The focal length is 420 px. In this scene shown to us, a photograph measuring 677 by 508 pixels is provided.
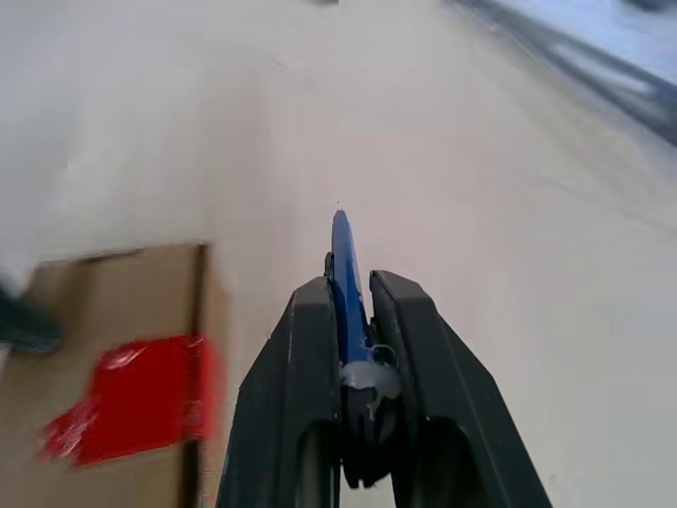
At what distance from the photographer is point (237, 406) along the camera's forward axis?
0.197 feet

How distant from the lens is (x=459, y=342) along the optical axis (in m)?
0.069

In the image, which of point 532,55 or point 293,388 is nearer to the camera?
point 293,388

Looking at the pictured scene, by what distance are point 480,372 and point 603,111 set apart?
0.354m

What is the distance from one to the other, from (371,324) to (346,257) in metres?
0.022

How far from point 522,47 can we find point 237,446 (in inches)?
17.11

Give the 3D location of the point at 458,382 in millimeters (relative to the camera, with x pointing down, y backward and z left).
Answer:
(19, -61, -18)

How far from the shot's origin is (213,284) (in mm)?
201

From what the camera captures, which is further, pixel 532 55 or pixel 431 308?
pixel 532 55

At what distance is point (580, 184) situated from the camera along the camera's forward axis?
290mm

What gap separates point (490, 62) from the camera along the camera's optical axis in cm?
37.8

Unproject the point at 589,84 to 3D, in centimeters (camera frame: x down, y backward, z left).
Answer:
(-13.9, -33.9, -21.0)

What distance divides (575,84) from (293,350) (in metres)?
0.385

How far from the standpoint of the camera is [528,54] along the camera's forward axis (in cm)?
37.9

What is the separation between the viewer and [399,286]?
8.3 centimetres

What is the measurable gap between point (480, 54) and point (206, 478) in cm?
40.1

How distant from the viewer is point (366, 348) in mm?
72

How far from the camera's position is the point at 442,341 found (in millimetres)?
68

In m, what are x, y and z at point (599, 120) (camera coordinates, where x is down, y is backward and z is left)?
(-0.105, -0.325, -0.209)
